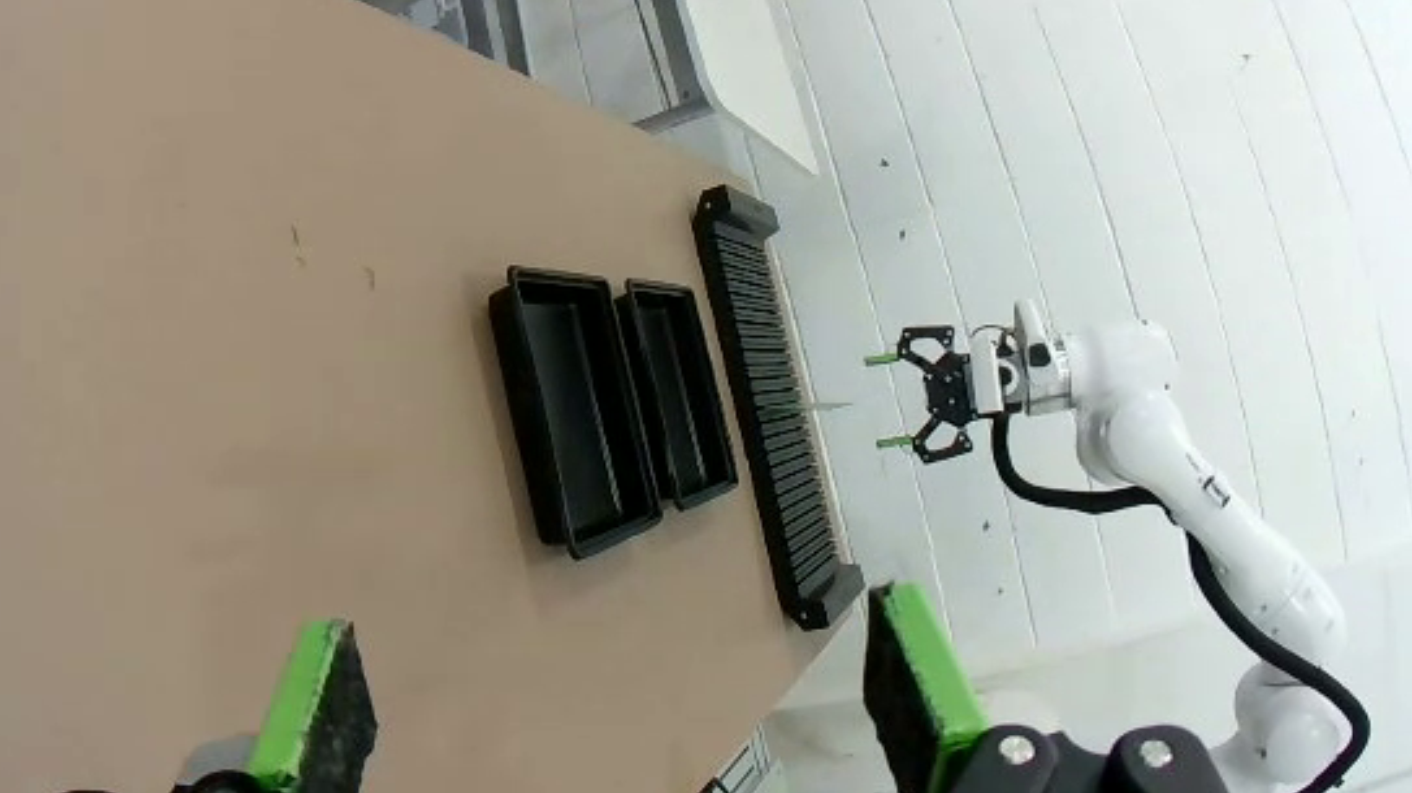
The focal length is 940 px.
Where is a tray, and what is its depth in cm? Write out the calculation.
Location: (568, 331)
Opposite edges: (543, 272), (604, 546)
Size in pixels = √((604 - 543)² + (546 - 272)²) = 281 px
True size ≈ 18.8 cm
Depth = focal length × true size / size in pixels = 940 × 18.8 / 281 = 62.9 cm
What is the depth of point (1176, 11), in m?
1.786
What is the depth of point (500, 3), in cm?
255.8
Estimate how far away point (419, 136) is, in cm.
57.8
